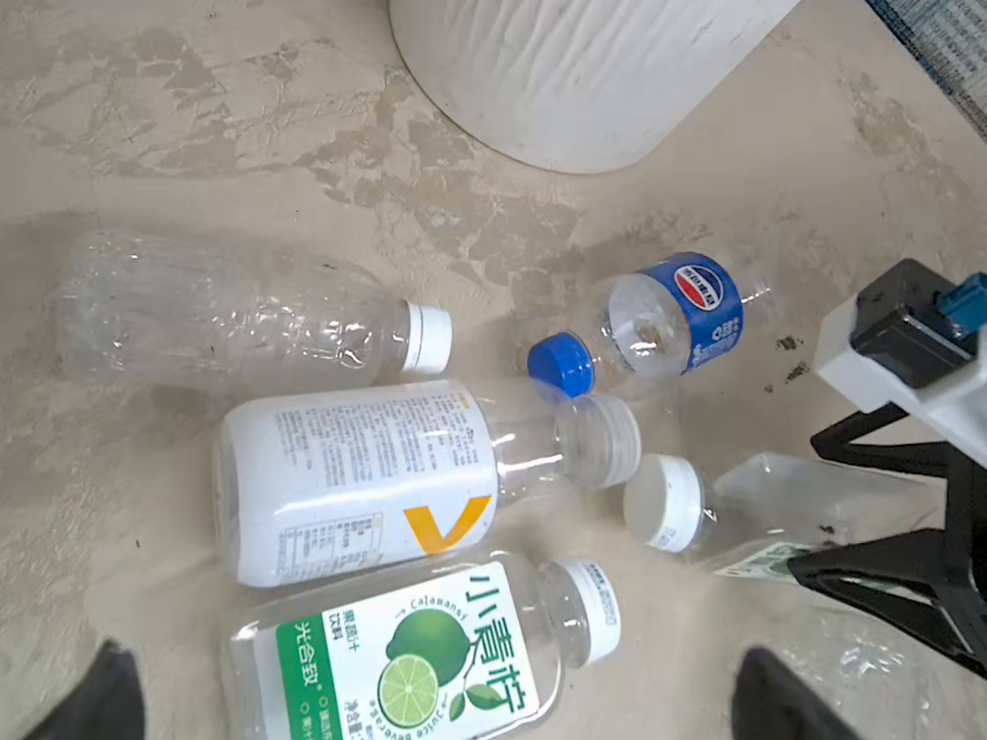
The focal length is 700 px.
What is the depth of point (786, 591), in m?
0.358
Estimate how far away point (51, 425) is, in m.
0.294
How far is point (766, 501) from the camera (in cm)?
34.0
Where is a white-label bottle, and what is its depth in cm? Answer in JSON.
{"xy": [368, 476], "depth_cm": 25.5}
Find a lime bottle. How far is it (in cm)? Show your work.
Location: (403, 663)
Endpoints: (233, 727), (612, 589)
Span in the image = √((612 - 233)² + (727 - 589)²) = 403 px
True span ≈ 15.2 cm
Depth = focal length · true span / span in the image = 700 · 15.2 / 403 = 26.4 cm
